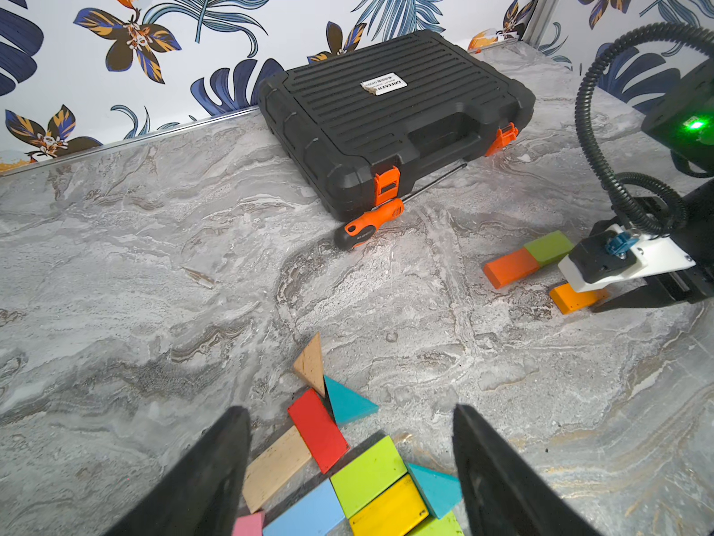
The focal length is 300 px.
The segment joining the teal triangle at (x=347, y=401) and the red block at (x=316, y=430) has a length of 4 centimeters.
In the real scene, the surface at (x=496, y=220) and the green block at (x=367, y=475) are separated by 33 centimeters, point to point.
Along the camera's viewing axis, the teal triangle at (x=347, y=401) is 29 centimeters out.
